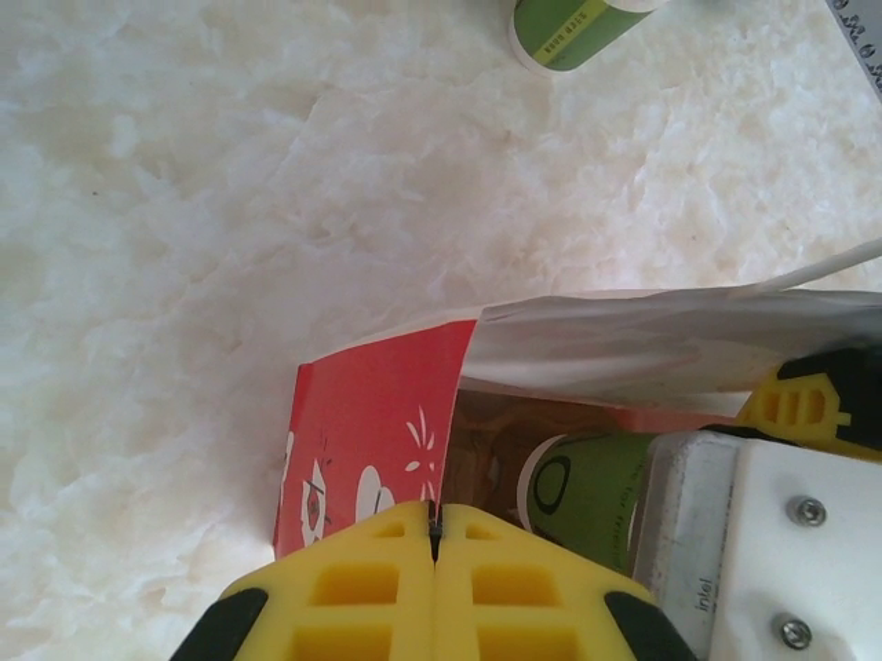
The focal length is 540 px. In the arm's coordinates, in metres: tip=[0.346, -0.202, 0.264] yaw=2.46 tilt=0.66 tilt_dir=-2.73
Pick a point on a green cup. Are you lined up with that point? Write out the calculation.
Green cup: at (580, 478)
Spot straight below the gripper: (294, 439)
Offset right in the image: about 0.101 m
Offset up in the image: about -0.008 m
Image right, in the arm's axes = (cos(yaw), sin(yaw)) = (cos(2.46), sin(2.46)) = (-0.777, 0.630)
Image up, in the arm's axes = (-sin(yaw), cos(yaw)) = (-0.630, -0.777)
Move = offset right * image right + offset up * image up = 0.101 * (-0.777, 0.630) + (-0.008) * (-0.630, -0.777) = (-0.073, 0.070) m
Target = tip + move = (0.346, -0.202) + (-0.073, 0.070) = (0.273, -0.132) m
Distance to move = sqrt((-0.073)^2 + 0.070^2) = 0.101 m
Lined up (within 0.02 m)? 0.101 >= 0.02, so no
